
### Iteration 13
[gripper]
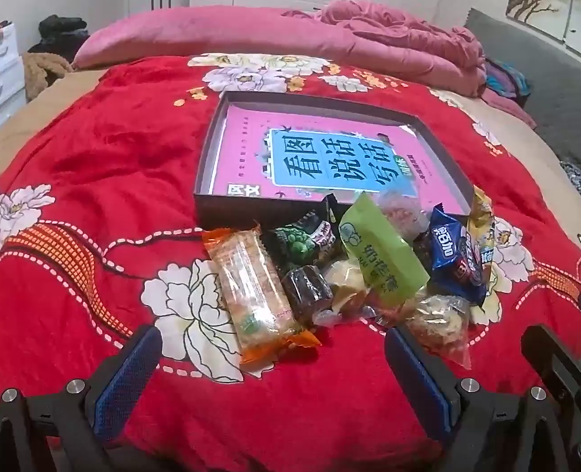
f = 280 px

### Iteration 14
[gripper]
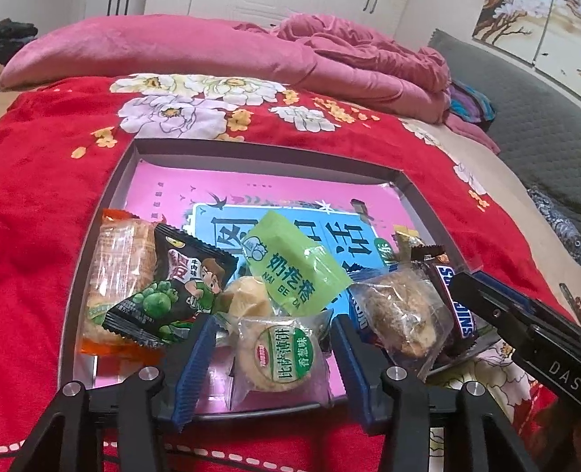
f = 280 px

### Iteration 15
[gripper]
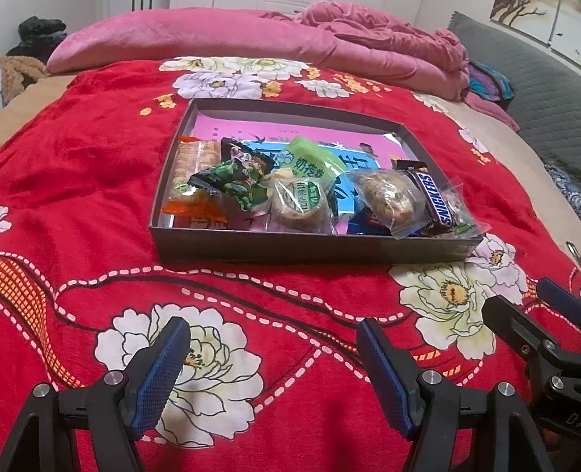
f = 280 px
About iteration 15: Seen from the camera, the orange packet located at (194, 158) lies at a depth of twenty-three centimetres.
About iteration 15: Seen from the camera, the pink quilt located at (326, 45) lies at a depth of sixty centimetres.
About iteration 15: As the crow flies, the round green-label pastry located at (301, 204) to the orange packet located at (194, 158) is eleven centimetres.
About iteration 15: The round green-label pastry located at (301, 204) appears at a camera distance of nineteen centimetres.
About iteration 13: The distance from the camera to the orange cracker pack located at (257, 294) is seventeen centimetres.
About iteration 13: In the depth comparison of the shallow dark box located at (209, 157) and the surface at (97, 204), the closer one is the surface at (97, 204).
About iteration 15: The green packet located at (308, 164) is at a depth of twenty-four centimetres.
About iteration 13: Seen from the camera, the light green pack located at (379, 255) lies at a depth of eighteen centimetres.
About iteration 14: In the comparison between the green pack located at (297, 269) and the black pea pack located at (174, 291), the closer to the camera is the black pea pack.
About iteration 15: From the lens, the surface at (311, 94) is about forty-one centimetres away.
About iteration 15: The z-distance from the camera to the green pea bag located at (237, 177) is twenty centimetres.
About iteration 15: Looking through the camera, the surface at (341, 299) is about twenty centimetres away.
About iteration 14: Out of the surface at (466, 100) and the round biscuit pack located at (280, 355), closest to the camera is the round biscuit pack located at (280, 355).
